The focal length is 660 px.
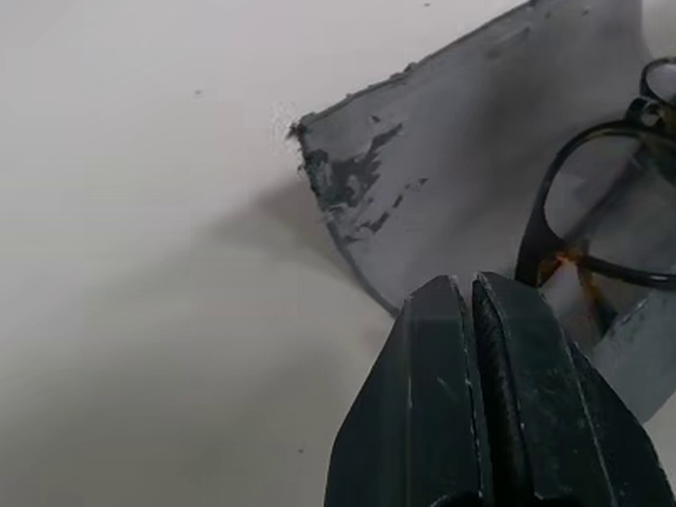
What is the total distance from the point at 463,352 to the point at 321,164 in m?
0.10

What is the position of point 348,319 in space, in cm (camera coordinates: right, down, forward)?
(0.3, 1.9, 18.7)

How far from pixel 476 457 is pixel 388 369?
0.65 inches

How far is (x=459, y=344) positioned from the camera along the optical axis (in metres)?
0.07

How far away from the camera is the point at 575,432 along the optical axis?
0.06 meters

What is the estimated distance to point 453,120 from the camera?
0.18 metres

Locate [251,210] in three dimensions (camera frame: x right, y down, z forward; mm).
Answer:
(-27, -14, 215)

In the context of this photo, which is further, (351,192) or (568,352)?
(351,192)

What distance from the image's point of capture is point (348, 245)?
177mm

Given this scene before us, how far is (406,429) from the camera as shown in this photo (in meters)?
0.06

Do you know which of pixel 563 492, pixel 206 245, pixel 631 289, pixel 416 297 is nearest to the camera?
pixel 563 492

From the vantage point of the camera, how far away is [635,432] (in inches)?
2.51

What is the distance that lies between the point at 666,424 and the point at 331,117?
0.364 feet

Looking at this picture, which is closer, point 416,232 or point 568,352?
point 568,352

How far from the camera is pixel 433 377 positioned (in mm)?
69

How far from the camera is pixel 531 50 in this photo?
0.624ft

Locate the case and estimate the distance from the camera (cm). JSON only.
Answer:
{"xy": [453, 150], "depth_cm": 18.7}
